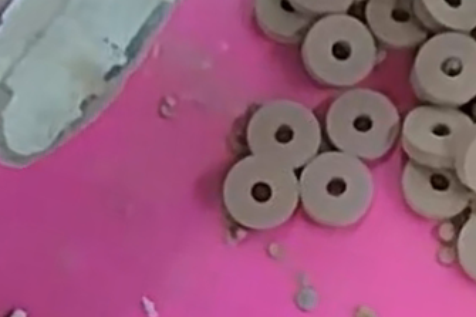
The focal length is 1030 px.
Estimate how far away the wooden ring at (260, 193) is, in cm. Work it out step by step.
Edge pixels: (221, 192), (298, 192)
Real size ~ 3.7 cm
Size in the image = 298 - 221 = 77 px
Distance from the camera = focal length * real size / size in the image = 1030 * 3.7 / 77 = 49.5 cm
